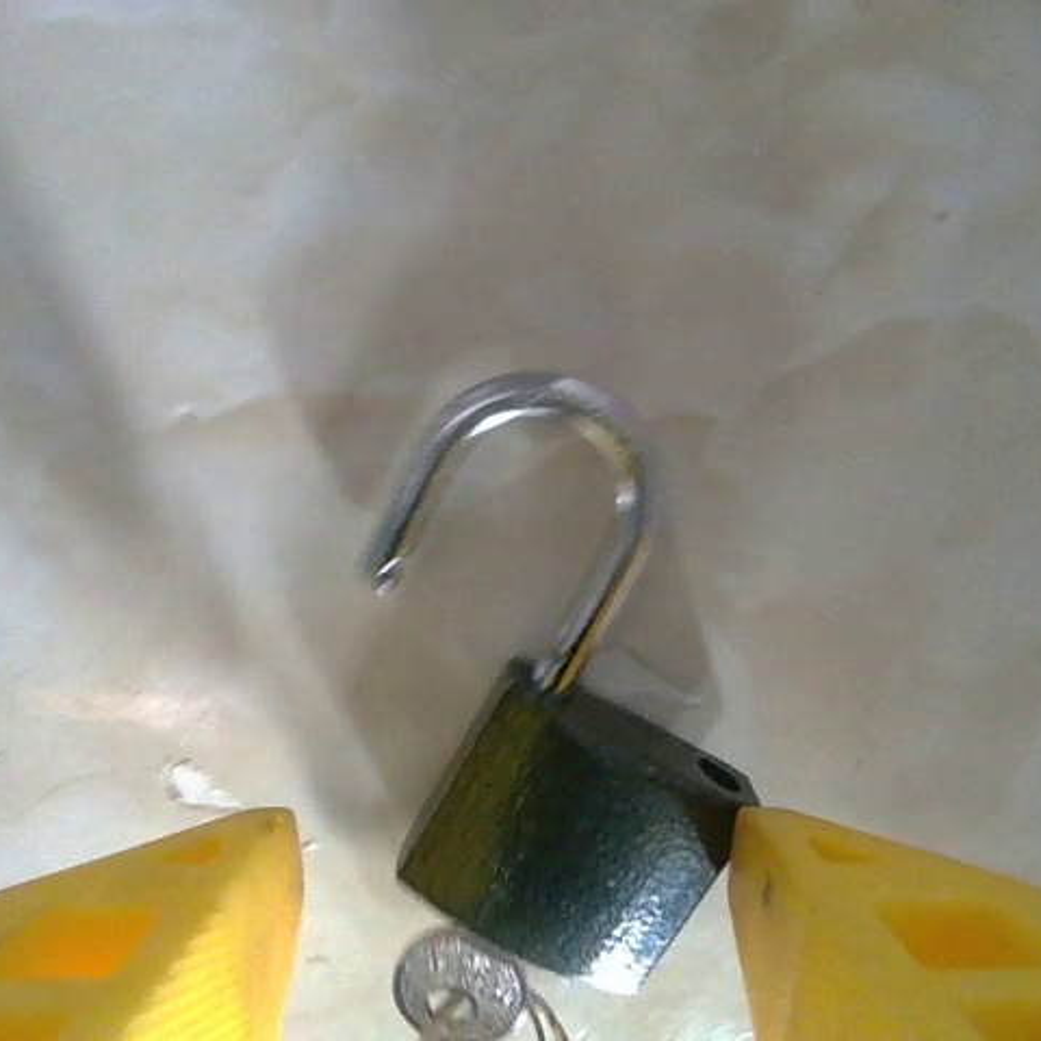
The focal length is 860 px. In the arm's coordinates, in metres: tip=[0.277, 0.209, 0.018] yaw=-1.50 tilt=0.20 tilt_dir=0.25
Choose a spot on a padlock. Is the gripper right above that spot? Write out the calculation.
Padlock: at (564, 833)
Where the gripper would land: (515, 852)
Offset right in the picture ~ 0.005 m
Offset up in the picture ~ 0.005 m
Picture right, in the arm's axes = (cos(yaw), sin(yaw)) = (cos(-1.50), sin(-1.50)) = (0.071, -0.997)
Picture up, in the arm's axes = (-sin(yaw), cos(yaw)) = (0.997, 0.071)
Move = offset right * picture right + offset up * picture up = 0.005 * (0.071, -0.997) + 0.005 * (0.997, 0.071) = (0.005, -0.005) m
New position = tip + move = (0.277, 0.209) + (0.005, -0.005) = (0.282, 0.204) m
Length of the move = sqrt(0.005**2 + (-0.005)**2) = 0.007 m
Lined up (within 0.02 m)? 0.007 < 0.02, so yes
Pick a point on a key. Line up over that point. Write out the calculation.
Key: at (460, 987)
Where the gripper would land: (515, 852)
Offset right in the picture ~ -0.008 m
Offset up in the picture ~ -0.028 m
Picture right, in the arm's axes = (cos(yaw), sin(yaw)) = (cos(-1.50), sin(-1.50)) = (0.071, -0.997)
Picture up, in the arm's axes = (-sin(yaw), cos(yaw)) = (0.997, 0.071)
Move = offset right * picture right + offset up * picture up = -0.008 * (0.071, -0.997) + (-0.028) * (0.997, 0.071) = (-0.028, 0.006) m
New position = tip + move = (0.277, 0.209) + (-0.028, 0.006) = (0.249, 0.215) m
Length of the move = sqrt((-0.028)**2 + 0.006**2) = 0.029 m
Lined up before the move (within 0.02 m)? 0.029 >= 0.02, so no
